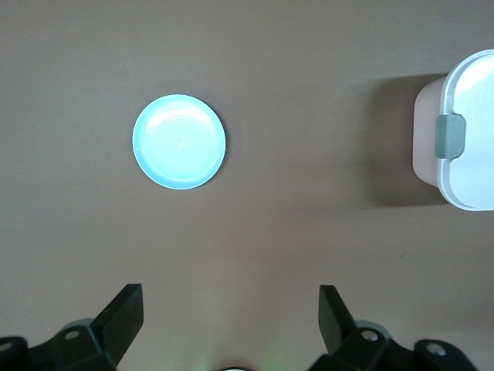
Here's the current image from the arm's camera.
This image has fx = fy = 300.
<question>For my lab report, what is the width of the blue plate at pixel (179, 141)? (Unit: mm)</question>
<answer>roughly 182 millimeters</answer>
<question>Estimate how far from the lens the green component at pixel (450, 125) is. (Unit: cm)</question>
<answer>roughly 43.4 centimeters</answer>
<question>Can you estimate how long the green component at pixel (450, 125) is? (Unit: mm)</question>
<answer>roughly 65 millimeters</answer>
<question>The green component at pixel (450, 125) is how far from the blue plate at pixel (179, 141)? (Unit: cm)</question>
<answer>roughly 46.2 centimeters</answer>
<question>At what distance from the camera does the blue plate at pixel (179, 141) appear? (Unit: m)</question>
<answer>roughly 0.595 meters</answer>
